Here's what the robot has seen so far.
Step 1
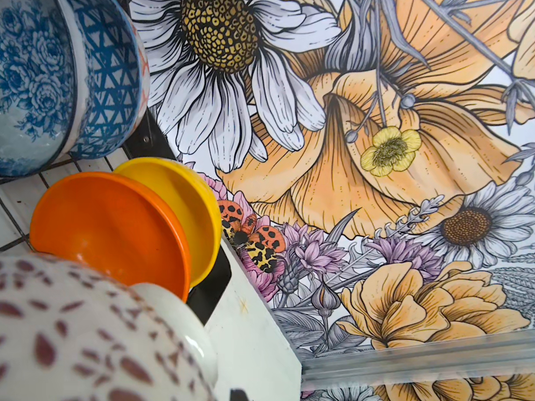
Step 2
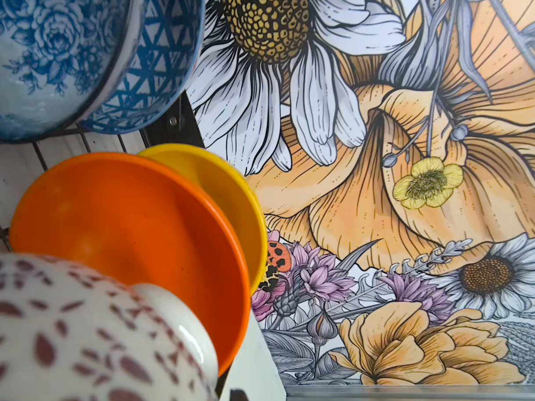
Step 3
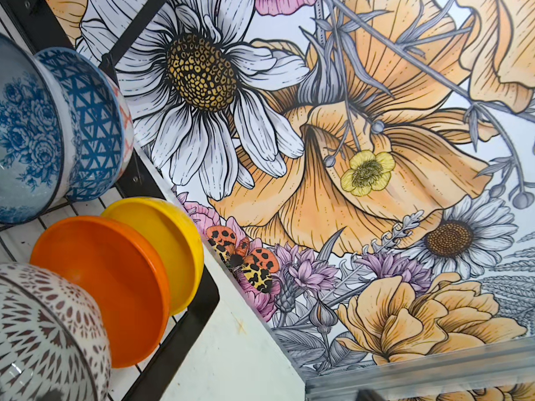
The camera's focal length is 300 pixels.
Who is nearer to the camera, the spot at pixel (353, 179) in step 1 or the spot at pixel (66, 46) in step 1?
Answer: the spot at pixel (66, 46) in step 1
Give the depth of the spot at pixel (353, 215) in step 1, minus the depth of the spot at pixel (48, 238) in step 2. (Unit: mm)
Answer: 338 millimeters
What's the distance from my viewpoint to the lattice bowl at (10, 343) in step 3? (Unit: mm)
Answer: approx. 167 millimeters
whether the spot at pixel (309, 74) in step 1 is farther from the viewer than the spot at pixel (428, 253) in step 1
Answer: no
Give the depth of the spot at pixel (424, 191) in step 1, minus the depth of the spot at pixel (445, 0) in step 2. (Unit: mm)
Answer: 111 millimeters
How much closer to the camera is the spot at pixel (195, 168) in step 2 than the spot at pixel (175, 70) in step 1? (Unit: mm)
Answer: 230 millimeters
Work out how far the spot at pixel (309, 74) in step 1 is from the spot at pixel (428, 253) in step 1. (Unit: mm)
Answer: approx. 289 millimeters
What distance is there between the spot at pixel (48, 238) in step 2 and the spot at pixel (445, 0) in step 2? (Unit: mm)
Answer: approx. 369 millimeters
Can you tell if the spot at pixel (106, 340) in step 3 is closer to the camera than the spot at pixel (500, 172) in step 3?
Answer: yes
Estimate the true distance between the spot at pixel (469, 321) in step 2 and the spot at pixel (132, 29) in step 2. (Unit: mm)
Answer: approx. 517 millimeters
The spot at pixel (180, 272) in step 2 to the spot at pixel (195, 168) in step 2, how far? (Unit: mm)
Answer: approx. 59 millimeters
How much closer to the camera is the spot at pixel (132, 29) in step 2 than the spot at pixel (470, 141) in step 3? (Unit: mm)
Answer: 308 millimeters
